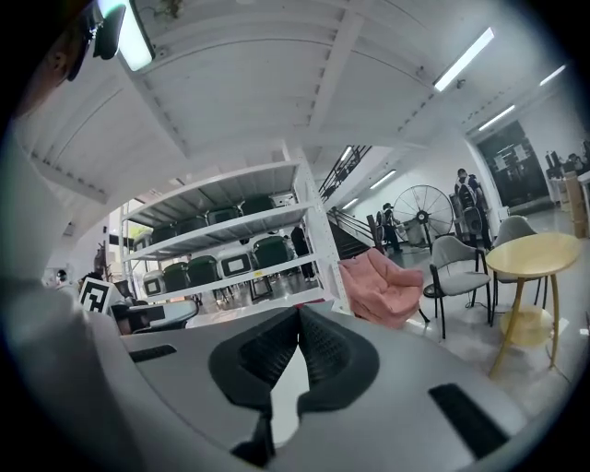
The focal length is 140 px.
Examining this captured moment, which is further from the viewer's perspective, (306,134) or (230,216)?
(306,134)

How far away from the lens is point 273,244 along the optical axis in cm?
121.9

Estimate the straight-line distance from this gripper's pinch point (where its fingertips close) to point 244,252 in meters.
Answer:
1.178

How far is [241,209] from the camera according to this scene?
3.995 ft

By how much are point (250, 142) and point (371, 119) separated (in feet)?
7.292

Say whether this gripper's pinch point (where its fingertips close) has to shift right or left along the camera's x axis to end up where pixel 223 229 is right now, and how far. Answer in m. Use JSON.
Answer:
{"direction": "left", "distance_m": 0.579}

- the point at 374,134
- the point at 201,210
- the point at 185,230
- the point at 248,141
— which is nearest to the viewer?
the point at 185,230

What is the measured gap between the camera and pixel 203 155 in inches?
66.11

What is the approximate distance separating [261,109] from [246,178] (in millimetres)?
1188

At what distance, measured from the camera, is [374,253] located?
168.4cm

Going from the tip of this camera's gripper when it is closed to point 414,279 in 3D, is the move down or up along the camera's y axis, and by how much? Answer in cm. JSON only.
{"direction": "down", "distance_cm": 36.8}

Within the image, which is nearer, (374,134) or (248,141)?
(248,141)

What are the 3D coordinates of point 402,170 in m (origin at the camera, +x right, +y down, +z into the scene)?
(3.368, -2.125, 3.573)

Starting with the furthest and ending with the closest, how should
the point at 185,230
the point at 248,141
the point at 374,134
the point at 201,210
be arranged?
the point at 374,134
the point at 248,141
the point at 201,210
the point at 185,230

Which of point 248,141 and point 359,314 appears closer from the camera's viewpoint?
point 359,314

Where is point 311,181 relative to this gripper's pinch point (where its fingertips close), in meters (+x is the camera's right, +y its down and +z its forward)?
(0.141, -0.553, 1.095)

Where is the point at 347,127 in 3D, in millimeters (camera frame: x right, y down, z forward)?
(938, -2017, 2116)

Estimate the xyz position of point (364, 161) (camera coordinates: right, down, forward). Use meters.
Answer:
(2.110, -2.323, 3.774)

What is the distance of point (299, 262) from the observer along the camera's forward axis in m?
1.082

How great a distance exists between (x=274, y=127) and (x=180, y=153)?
1449mm

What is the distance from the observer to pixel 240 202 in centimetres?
171.9

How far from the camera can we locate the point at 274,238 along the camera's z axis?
1.248 metres

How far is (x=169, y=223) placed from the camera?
1148 millimetres

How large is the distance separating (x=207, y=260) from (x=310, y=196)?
1111 millimetres

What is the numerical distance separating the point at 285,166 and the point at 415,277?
1660mm

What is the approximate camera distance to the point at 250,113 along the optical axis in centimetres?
150.1

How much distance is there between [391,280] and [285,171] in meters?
1.663
